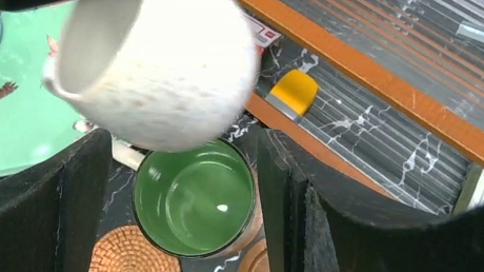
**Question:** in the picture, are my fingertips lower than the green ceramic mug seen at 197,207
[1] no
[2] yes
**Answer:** 1

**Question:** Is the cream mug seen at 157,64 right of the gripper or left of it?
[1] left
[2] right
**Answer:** 1

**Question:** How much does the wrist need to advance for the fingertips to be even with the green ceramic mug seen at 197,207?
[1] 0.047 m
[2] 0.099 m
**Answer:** 2

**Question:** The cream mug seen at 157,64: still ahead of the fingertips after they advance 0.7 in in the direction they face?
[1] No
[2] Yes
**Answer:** 2

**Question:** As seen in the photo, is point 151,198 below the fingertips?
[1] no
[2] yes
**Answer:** 2

